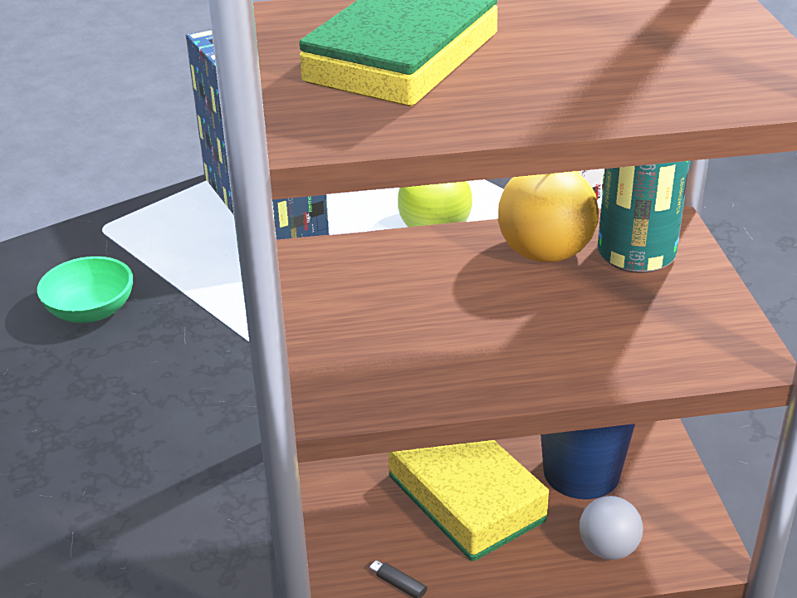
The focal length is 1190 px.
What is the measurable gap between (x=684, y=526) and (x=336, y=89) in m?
0.418

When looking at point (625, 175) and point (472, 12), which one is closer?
point (472, 12)

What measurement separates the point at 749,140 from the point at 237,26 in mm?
260

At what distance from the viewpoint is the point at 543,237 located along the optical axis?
766 millimetres

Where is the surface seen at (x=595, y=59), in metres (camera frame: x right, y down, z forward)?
(0.108, -0.132, 0.651)

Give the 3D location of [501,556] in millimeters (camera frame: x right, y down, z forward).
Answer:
(71, 178, 821)

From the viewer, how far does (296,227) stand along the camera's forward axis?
3.630 feet

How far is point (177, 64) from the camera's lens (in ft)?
10.670

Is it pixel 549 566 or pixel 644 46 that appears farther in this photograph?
pixel 549 566

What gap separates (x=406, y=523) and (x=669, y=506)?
190 mm

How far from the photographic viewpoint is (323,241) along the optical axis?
82.8 cm

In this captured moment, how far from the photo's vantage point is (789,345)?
3.374ft

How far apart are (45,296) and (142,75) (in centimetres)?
223.6

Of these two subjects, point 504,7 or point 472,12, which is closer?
point 472,12

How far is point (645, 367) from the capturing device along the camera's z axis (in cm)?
71.0

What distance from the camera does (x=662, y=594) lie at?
792 millimetres

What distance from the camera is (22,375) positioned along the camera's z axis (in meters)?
1.016
